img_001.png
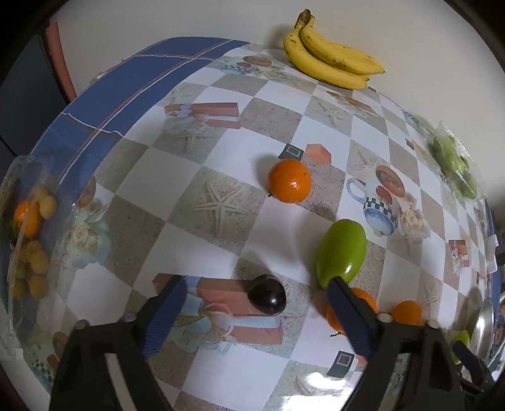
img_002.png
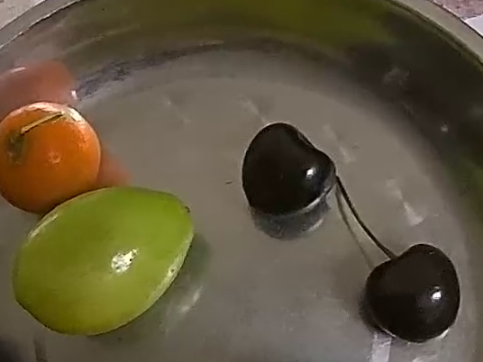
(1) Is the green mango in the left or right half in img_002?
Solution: Left.
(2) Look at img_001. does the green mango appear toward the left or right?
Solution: Right.
